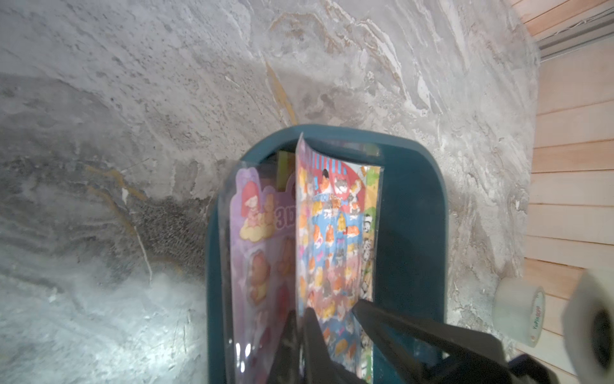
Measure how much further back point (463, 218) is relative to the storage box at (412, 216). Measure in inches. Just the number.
5.5
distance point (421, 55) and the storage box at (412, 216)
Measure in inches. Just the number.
7.2
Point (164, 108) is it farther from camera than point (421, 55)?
No.
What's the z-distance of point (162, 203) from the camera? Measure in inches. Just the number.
4.8
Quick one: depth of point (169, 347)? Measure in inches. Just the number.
5.0
